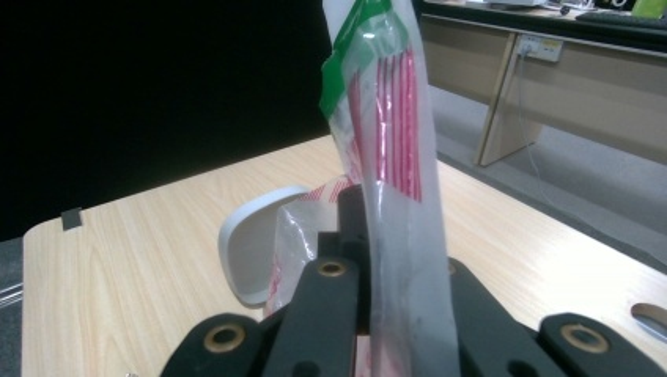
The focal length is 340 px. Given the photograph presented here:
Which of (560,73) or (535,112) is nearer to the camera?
(560,73)

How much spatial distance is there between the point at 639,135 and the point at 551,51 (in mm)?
447

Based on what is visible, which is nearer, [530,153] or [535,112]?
[535,112]

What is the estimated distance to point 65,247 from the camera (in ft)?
1.358

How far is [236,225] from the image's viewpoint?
0.630 feet

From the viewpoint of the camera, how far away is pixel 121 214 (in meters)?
0.466

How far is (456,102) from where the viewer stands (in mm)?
2480

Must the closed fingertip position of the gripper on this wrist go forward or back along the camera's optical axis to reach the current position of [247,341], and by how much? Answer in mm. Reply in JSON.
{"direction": "back", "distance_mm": 56}

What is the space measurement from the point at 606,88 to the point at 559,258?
1.199 metres

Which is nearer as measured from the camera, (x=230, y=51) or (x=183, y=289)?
(x=183, y=289)

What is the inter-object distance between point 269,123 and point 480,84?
1321mm

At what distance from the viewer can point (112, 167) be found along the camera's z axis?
1.844 feet

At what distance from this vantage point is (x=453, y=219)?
1.530 ft

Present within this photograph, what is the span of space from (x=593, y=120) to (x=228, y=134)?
54.84 inches

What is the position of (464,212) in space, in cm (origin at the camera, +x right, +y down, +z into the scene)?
(18.5, 3.5, 48.0)

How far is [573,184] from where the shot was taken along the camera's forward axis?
5.398 feet

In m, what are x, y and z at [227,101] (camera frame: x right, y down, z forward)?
(-0.186, -0.153, 0.600)

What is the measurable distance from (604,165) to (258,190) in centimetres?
200.8

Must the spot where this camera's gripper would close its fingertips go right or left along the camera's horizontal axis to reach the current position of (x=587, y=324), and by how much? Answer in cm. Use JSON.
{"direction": "right", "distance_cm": 3.5}

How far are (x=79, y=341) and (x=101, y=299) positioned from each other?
0.048m

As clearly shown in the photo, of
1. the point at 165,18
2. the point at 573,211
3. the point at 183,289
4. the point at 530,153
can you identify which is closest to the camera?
the point at 183,289

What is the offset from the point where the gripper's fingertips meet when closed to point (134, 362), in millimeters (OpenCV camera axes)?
(-185, 148, 188)

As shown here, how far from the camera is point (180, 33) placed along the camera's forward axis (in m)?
0.518

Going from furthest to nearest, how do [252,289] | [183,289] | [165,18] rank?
[165,18]
[183,289]
[252,289]

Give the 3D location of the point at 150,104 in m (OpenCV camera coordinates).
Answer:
(-0.291, -0.133, 0.542)

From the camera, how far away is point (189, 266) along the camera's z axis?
1.289 ft

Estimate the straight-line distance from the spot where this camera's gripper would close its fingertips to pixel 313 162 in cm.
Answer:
47.9
